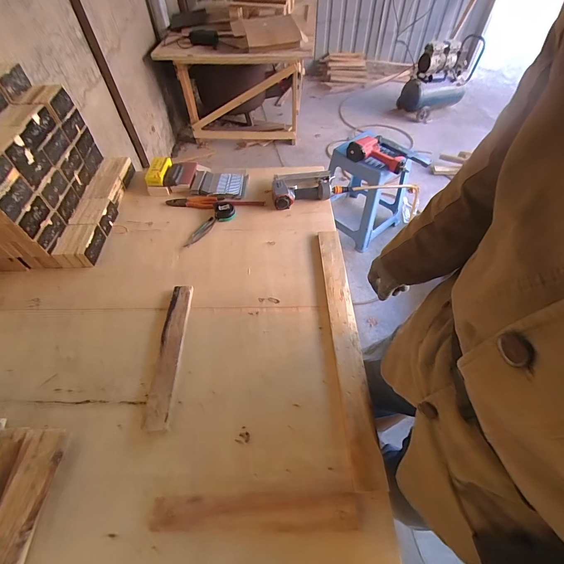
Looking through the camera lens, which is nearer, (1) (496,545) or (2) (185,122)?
(1) (496,545)

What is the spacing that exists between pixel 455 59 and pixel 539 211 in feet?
8.623

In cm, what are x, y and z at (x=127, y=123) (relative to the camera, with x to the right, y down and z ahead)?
(-77.6, -79.5, 149.8)

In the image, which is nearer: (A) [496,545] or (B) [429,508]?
(A) [496,545]

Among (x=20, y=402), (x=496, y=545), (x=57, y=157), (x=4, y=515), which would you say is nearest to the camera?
(x=496, y=545)

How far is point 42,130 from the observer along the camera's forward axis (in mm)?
782

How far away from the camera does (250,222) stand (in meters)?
0.951

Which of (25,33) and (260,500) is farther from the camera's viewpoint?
(25,33)

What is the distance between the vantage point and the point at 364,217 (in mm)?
1562

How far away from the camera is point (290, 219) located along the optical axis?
3.154 feet

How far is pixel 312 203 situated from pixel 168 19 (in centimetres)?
157.6

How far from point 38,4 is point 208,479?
145.0 centimetres

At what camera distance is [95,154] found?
0.987m

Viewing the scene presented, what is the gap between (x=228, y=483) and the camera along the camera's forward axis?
0.537m

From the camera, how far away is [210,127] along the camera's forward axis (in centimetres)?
205.0

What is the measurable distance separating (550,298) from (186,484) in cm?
60.5

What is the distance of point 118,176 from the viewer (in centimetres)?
100.7

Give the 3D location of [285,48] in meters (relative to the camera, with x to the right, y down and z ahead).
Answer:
(0.020, -1.212, 1.547)

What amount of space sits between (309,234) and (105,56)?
3.987ft

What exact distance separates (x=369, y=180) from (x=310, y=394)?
3.837 feet

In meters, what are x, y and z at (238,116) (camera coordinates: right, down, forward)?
(-0.316, -1.193, 2.152)

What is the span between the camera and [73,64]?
1.099 m

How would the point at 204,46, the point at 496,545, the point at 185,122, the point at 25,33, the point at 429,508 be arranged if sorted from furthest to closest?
the point at 185,122, the point at 204,46, the point at 25,33, the point at 429,508, the point at 496,545
